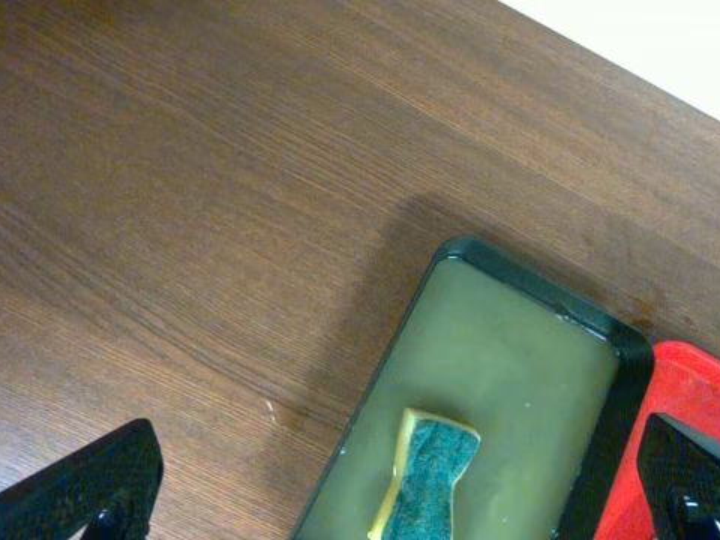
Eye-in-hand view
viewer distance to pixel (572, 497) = 35 cm.
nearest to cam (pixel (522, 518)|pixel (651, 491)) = Pixel (651, 491).
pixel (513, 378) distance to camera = 37 cm.
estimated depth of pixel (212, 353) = 37 cm.
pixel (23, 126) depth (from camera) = 39 cm.
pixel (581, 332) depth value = 39 cm.
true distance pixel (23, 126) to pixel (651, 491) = 46 cm.
